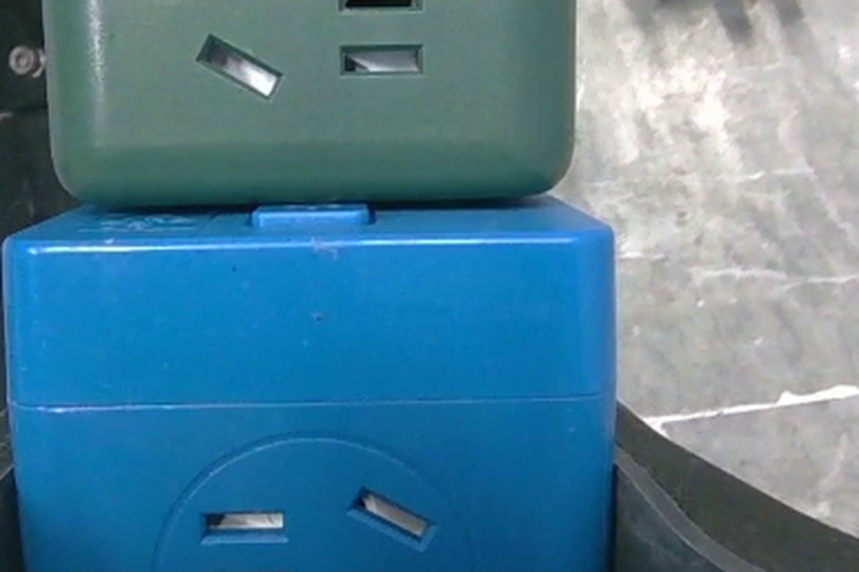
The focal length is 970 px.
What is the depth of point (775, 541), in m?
0.08
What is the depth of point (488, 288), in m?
0.09
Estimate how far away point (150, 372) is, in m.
0.09
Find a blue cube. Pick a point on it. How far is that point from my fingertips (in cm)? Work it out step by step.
Where the fingertips would meet: at (333, 370), depth ≈ 14.9 cm
Blue cube: at (310, 377), depth ≈ 9.1 cm
Ahead = object depth - fingertip depth = 9.1 - 14.9 = -5.8 cm
Right of the fingertips ≈ 0.0 cm
Down from the fingertips ≈ -0.7 cm
Straight-line distance = sqrt(ahead^2 + right^2 + down^2) = sqrt((-5.8)^2 + 0.0^2 + (-0.7)^2) = 5.8 cm
